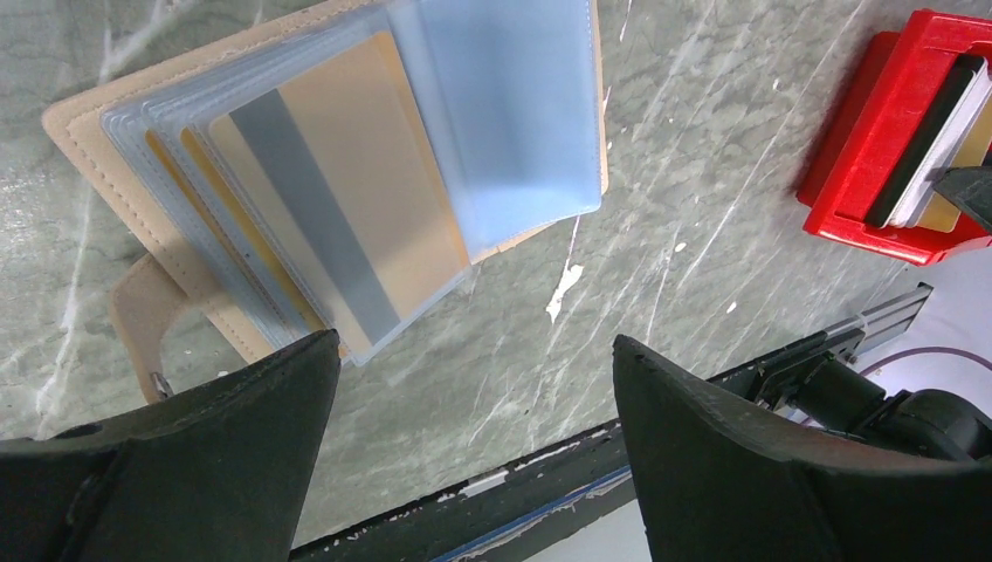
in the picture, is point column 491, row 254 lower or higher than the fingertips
Higher.

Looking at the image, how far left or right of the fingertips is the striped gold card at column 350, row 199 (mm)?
Left: 36mm.

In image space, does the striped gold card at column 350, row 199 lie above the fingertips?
Yes.

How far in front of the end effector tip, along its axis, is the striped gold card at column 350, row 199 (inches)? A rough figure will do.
About 1in.

